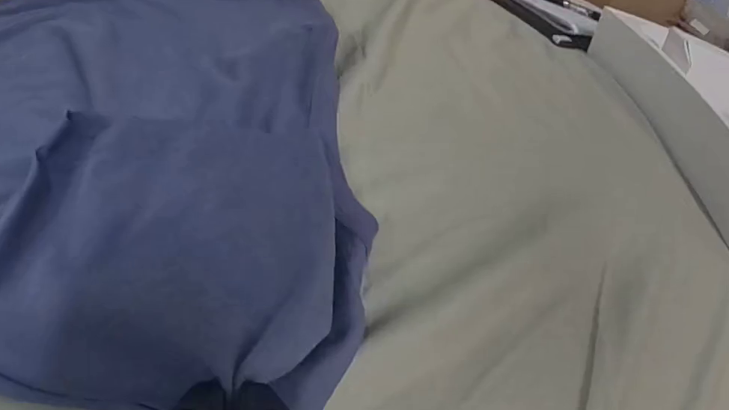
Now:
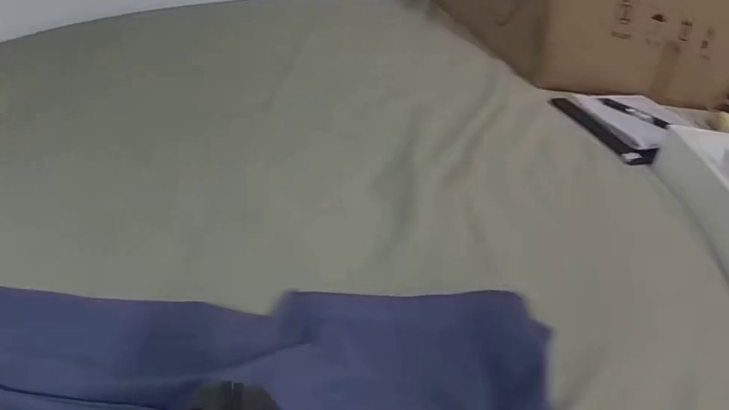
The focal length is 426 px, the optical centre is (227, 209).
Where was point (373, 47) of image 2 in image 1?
out of view
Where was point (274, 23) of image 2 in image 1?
out of view
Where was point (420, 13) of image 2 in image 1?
out of view
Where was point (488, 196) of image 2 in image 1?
[387, 53]
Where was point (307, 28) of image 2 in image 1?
out of view
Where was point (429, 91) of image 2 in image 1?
out of view
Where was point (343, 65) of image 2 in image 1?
out of view
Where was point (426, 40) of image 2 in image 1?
out of view
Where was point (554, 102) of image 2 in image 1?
out of view
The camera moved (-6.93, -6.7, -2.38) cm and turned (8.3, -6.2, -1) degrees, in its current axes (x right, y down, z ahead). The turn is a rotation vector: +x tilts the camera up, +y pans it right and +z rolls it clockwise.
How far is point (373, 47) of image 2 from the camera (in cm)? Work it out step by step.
In image 1: out of view, so can't triangulate
Estimated depth ≈ 64.9 cm
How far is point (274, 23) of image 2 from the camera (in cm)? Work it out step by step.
In image 1: out of view, so can't triangulate
Estimated depth ≈ 80.1 cm
